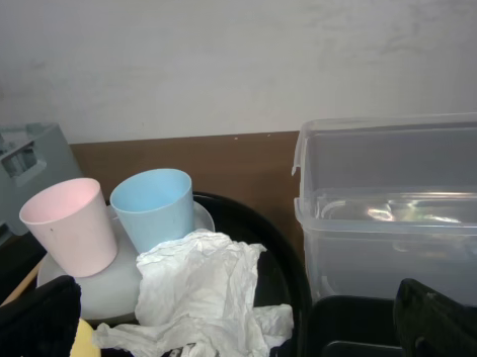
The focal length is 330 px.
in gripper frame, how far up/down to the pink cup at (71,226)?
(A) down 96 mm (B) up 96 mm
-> (A) down 96 mm
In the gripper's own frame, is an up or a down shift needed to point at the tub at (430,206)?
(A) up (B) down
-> (B) down
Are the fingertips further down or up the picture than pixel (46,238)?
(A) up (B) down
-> (B) down
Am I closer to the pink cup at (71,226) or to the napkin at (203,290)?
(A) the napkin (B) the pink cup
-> (A) the napkin
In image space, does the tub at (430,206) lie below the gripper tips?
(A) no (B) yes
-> (A) no
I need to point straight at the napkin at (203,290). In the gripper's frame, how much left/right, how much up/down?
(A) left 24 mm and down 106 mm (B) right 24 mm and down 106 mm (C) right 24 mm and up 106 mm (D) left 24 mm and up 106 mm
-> (A) left 24 mm and down 106 mm
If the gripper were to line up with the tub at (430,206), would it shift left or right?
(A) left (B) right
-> (B) right
